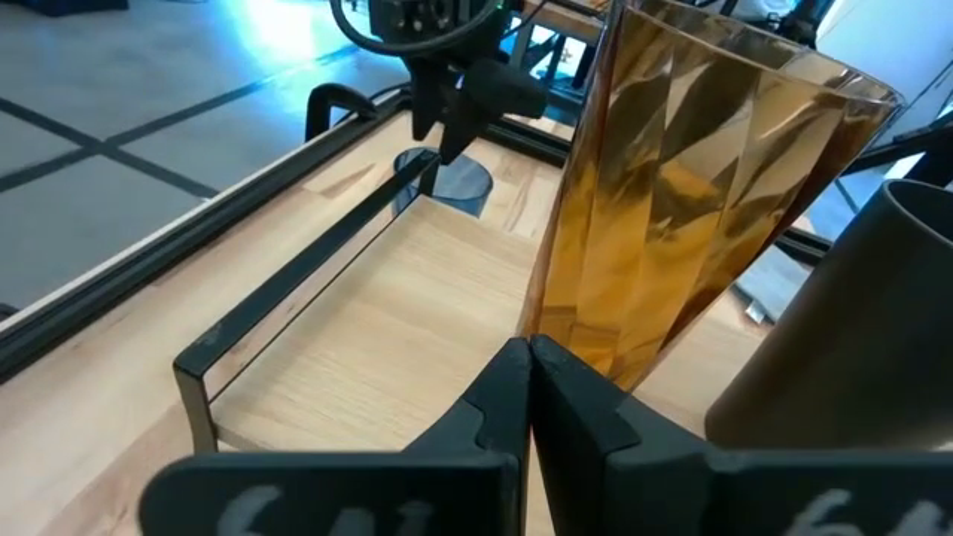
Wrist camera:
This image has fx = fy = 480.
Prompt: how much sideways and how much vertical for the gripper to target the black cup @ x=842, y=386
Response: right: 0.119 m, then down: 0.041 m

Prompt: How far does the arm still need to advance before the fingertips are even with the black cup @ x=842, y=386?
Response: 0.051 m

